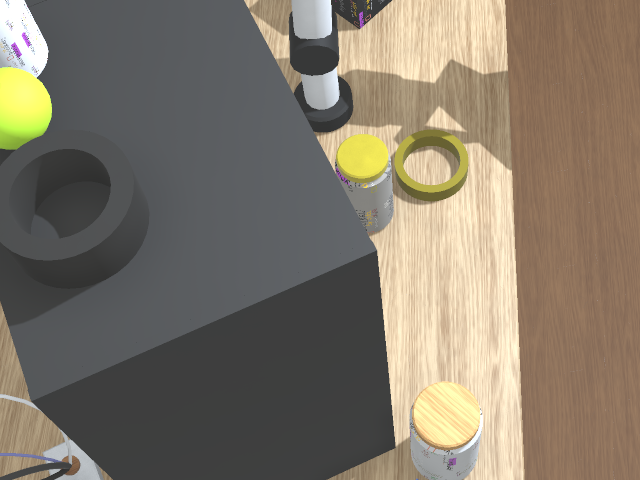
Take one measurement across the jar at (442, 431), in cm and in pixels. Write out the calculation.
Actual size ≈ 7.5 cm
Edges: (410, 431), (481, 431)
Size in pixels = 481 - 410 = 71 px
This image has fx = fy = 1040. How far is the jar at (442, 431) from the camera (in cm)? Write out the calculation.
Distance from the camera = focal length · actual size / size in pixels = 1040 · 7.5 / 71 = 109.9 cm
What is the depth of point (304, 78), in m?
1.370
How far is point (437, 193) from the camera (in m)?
1.360
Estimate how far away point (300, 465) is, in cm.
113.2
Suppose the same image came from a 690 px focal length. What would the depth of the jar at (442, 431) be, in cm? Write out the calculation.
Distance from the camera = focal length · actual size / size in pixels = 690 · 7.5 / 71 = 72.9 cm
